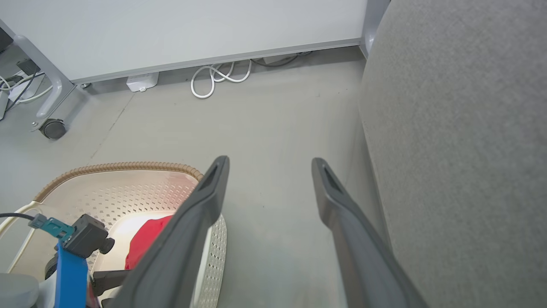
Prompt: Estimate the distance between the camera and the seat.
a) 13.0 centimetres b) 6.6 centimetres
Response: a) 13.0 centimetres

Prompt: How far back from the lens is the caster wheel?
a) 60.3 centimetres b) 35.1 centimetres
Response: a) 60.3 centimetres

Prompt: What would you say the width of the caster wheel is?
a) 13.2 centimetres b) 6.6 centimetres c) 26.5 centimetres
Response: b) 6.6 centimetres

